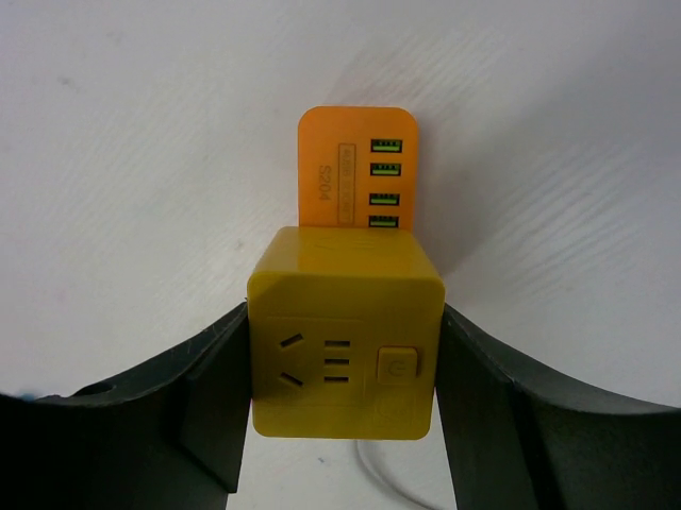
The distance from the camera to the orange USB plug block is 17 cm.
The vector from the orange USB plug block seen at (356, 171) to the yellow socket cube seen at (343, 340) has a length of 7 cm.
The real-world width of the orange USB plug block is close to 5 cm.
